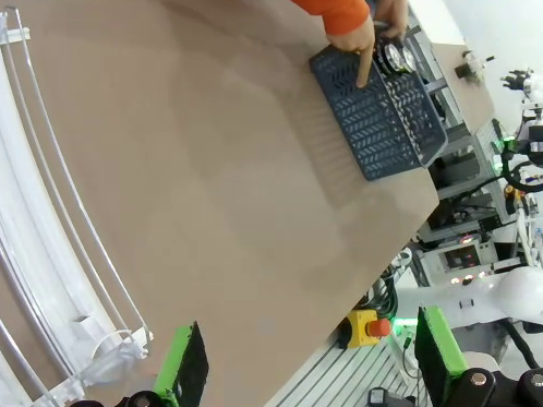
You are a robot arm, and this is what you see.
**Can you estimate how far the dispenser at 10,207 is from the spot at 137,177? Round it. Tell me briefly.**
It's about 15 centimetres.

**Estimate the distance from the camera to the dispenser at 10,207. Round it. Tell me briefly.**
Maybe 32 centimetres.

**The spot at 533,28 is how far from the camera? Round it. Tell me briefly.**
295 centimetres, roughly.

